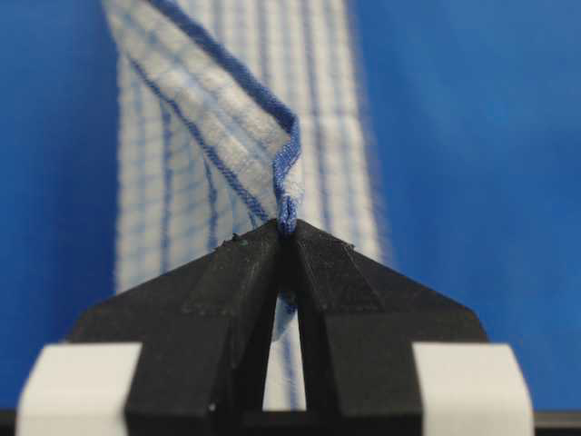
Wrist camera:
camera-to-surface at (476, 199) distance: 11.7in
the surface at (403, 213) distance from viewpoint: 11.4in
the surface at (98, 100) depth: 11.9in
true distance the surface at (476, 199) to the surface at (380, 144): 2.2in
